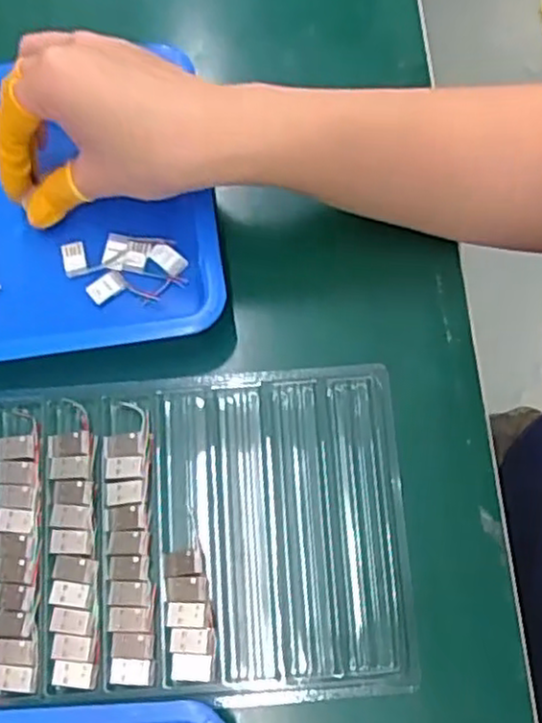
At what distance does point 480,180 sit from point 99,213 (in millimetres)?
200

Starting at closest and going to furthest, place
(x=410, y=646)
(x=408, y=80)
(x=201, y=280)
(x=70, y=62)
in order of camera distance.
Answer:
(x=410, y=646) → (x=70, y=62) → (x=201, y=280) → (x=408, y=80)

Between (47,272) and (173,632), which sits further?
(47,272)

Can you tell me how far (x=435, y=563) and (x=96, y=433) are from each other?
18.3cm

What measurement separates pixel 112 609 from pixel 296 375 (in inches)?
5.91

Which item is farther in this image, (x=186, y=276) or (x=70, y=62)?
(x=186, y=276)

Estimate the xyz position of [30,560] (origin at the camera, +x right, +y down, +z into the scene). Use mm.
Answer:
(-118, 98, 336)

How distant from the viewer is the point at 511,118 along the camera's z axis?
35.4 centimetres

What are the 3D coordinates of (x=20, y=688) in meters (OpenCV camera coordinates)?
(-0.118, 0.153, 0.311)

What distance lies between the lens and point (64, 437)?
0.361 metres

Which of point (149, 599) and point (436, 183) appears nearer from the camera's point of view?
point (149, 599)

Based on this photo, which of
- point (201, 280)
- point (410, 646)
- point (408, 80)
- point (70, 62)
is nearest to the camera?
point (410, 646)

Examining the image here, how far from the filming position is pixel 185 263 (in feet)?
1.313

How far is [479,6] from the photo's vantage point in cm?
148.2

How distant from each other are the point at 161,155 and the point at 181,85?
32mm

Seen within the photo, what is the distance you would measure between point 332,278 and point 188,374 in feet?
0.345

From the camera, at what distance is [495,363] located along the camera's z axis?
1.224 m

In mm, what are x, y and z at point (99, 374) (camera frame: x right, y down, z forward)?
(-91, 10, 385)

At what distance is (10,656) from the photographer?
318 millimetres

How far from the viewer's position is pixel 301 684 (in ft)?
1.009

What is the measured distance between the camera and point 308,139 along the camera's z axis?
13.86 inches

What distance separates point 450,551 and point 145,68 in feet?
0.877

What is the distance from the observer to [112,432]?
0.361 m
